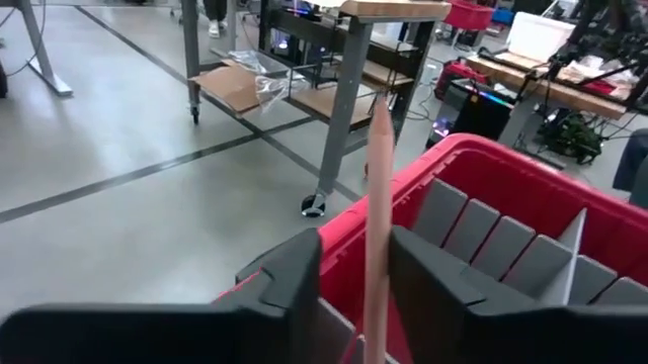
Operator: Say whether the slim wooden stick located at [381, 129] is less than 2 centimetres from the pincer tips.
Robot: no
